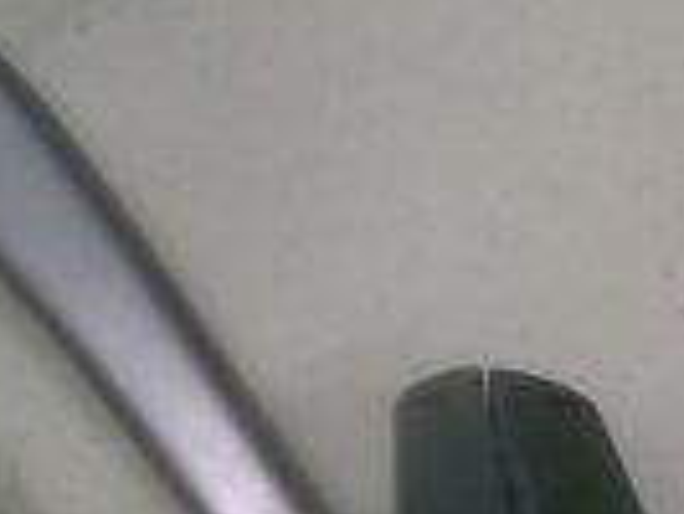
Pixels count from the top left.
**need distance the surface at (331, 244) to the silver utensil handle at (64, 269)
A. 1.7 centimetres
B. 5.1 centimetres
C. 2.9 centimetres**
C

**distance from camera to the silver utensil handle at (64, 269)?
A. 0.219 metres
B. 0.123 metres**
B

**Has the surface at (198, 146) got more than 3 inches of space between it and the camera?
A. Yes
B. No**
A

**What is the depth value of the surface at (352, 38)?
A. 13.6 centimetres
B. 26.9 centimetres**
A

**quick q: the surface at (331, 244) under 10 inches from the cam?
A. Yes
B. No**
A

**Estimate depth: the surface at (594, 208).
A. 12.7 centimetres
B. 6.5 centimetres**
A

